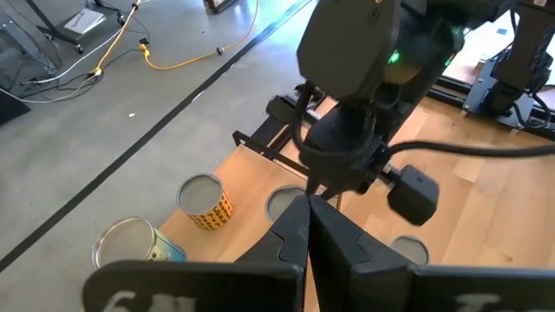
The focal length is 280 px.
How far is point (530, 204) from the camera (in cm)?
52.9
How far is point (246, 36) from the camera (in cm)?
246.0
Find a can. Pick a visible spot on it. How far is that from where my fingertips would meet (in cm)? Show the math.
Where the fingertips would meet: pixel (305, 208), depth: about 11.0 cm
Can: pixel (203, 199), depth: about 38.3 cm
Ahead = object depth - fingertip depth = 38.3 - 11.0 = 27.3 cm
Right of the fingertips: about -11.4 cm
Down from the fingertips: about 3.7 cm
Total distance = sqrt(ahead^2 + right^2 + down^2) = sqrt(27.3^2 + (-11.4)^2 + 3.7^2) = 29.8 cm
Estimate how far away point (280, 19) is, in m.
2.561
